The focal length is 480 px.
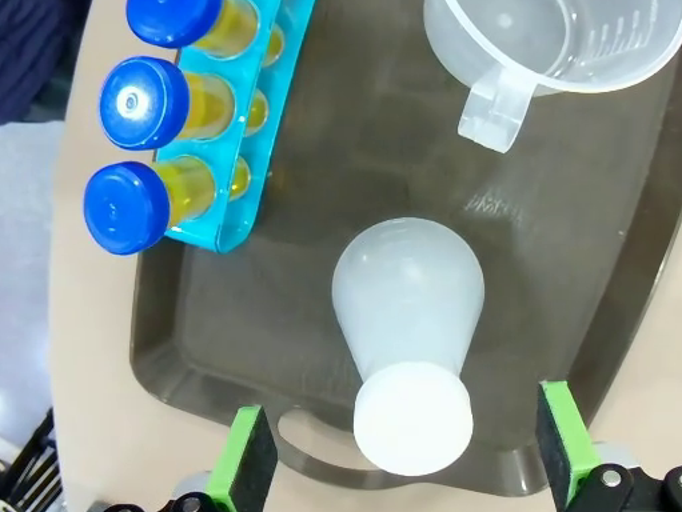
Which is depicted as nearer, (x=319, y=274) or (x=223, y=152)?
(x=223, y=152)

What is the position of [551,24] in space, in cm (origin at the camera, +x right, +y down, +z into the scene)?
(11.4, -12.8, 22.7)

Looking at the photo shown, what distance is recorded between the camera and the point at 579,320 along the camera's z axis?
0.882ft

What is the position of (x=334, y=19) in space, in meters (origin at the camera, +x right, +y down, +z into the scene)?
(-0.004, -0.128, 0.241)

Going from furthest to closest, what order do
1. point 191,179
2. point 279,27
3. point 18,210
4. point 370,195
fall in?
1. point 18,210
2. point 370,195
3. point 279,27
4. point 191,179

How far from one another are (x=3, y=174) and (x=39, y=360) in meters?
0.65

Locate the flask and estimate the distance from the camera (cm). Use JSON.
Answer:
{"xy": [409, 295], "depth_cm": 19.3}

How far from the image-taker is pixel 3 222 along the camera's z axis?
1327 mm

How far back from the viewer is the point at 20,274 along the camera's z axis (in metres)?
1.37

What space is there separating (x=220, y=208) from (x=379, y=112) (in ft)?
0.33

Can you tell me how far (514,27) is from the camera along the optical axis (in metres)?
0.23

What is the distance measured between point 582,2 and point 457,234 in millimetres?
153

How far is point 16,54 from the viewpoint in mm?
329

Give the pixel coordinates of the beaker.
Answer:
(555, 10)

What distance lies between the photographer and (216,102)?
19.1 centimetres

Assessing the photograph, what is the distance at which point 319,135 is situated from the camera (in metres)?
0.26

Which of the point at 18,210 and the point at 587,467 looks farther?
the point at 18,210

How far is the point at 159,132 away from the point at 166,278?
0.14 m

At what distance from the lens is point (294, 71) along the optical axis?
24.7 centimetres
